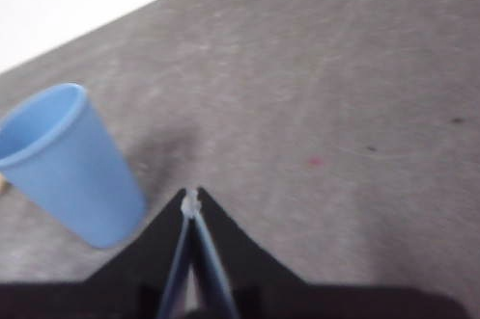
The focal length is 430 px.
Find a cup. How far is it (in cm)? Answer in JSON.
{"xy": [52, 147], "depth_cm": 26.9}
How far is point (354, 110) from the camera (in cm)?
31.5
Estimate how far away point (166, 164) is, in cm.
37.5
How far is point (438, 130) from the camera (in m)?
0.268
